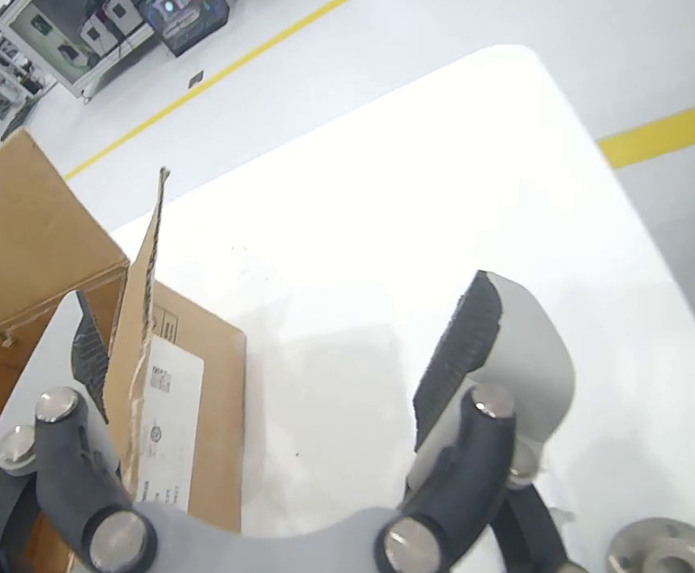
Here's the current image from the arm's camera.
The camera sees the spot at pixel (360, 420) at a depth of 32.8 cm.
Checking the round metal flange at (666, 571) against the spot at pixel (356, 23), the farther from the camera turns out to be the spot at pixel (356, 23).
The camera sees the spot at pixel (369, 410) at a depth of 32.8 cm.
